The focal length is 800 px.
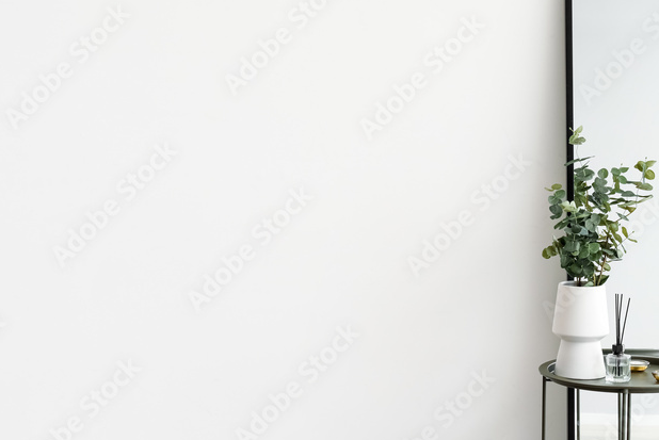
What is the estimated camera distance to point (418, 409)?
2.97 metres

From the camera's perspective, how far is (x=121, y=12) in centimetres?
299

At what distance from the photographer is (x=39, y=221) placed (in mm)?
3015

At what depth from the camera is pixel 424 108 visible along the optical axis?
2949mm

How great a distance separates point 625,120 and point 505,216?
0.54 m

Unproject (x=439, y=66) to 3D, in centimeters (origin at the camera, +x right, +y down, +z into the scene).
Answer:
(41, -56, 295)

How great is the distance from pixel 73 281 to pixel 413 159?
1357 millimetres

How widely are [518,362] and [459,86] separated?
1.05m

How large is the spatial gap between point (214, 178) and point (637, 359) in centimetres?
165

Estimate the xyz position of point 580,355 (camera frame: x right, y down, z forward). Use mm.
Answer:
(810, 437, 2536)

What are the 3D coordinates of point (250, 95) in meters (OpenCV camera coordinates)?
(-0.29, -0.46, 2.97)

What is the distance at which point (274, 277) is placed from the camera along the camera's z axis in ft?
9.80

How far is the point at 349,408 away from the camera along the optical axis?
9.79ft

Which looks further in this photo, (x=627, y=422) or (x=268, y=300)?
(x=268, y=300)

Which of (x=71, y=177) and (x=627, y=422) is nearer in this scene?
(x=627, y=422)

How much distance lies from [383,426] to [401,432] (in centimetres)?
7

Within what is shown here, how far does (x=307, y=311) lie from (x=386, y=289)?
1.01 feet

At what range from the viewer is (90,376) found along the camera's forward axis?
119 inches

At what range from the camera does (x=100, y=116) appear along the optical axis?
300 centimetres

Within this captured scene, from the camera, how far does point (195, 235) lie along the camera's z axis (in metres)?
3.00

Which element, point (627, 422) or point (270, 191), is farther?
point (270, 191)
